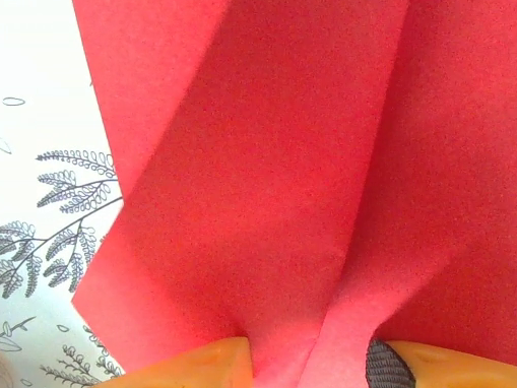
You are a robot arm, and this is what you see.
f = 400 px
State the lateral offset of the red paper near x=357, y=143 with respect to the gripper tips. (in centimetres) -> Roughly 0.6 centimeters to the right.
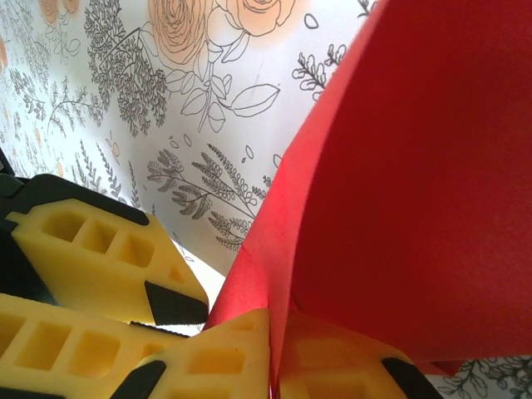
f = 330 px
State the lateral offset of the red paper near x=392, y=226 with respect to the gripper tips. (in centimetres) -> Roughly 2.7 centimeters to the right.
